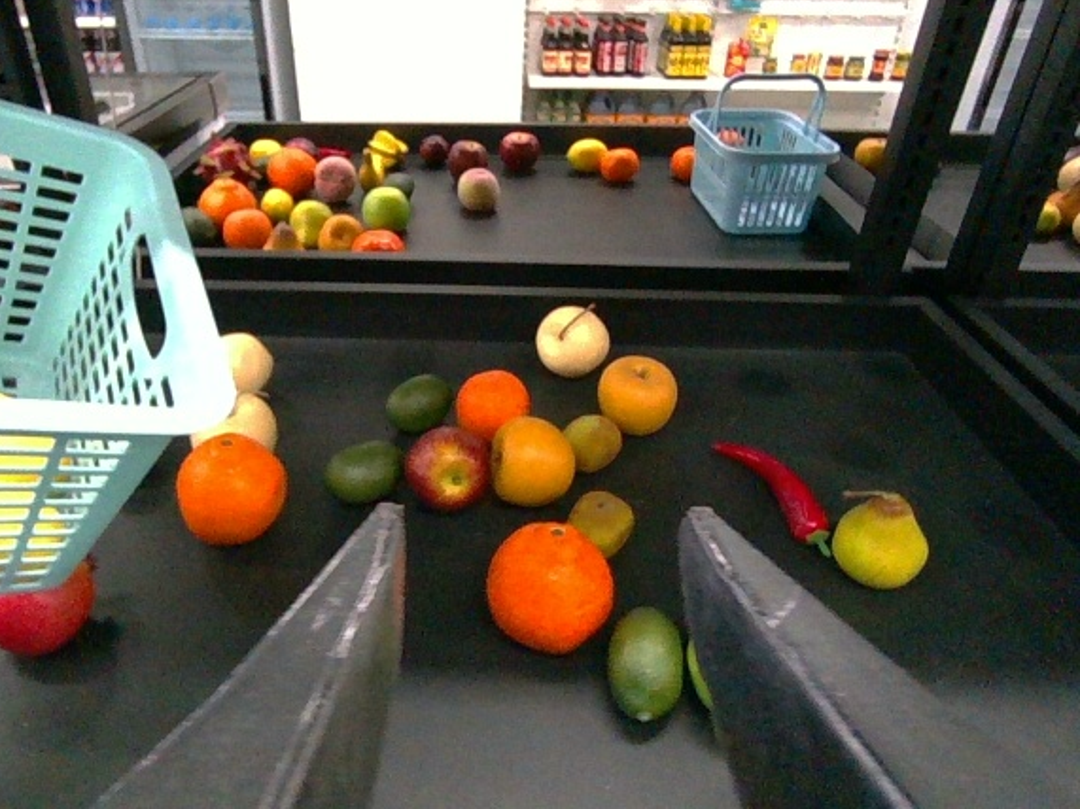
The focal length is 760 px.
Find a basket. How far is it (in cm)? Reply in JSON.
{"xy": [40, 280], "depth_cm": 54.6}
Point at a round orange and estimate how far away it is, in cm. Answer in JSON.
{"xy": [551, 588], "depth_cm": 56.3}
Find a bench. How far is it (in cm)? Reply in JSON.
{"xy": [969, 471], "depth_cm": 78.2}
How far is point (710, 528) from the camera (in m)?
0.091
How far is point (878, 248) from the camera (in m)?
1.010
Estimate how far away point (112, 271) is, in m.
0.521
